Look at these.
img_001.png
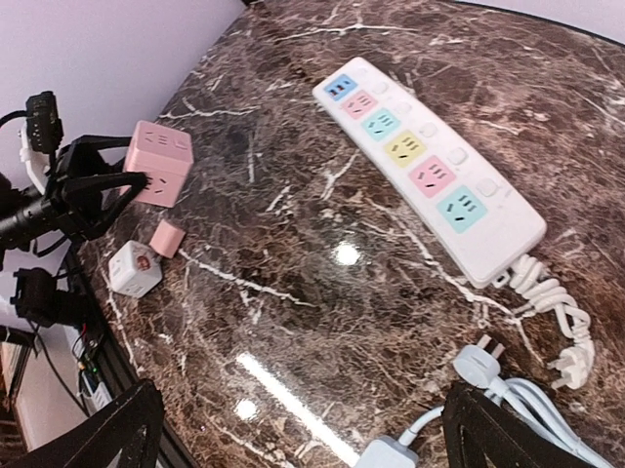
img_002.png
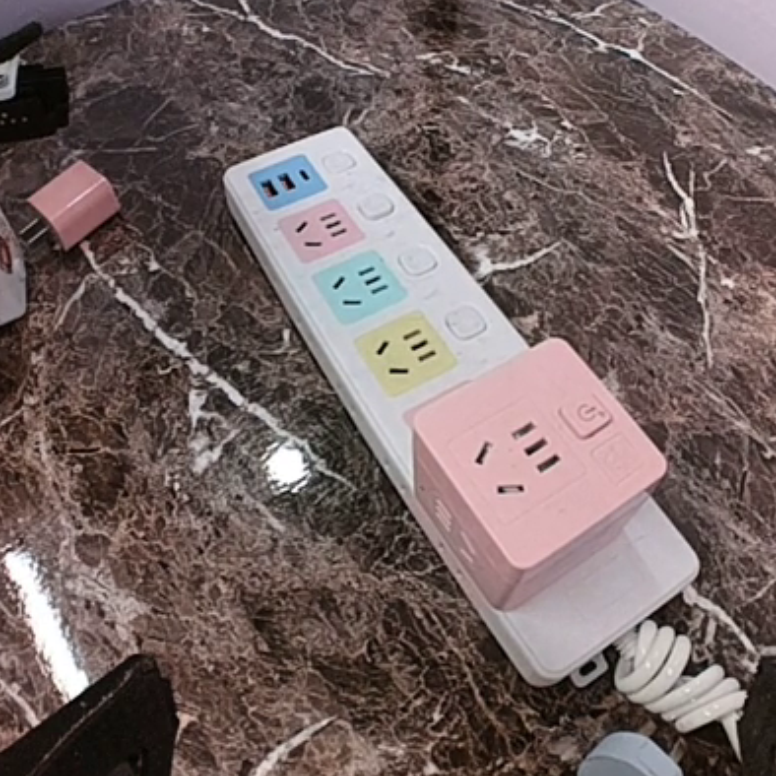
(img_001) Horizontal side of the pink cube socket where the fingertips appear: right
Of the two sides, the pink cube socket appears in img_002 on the right.
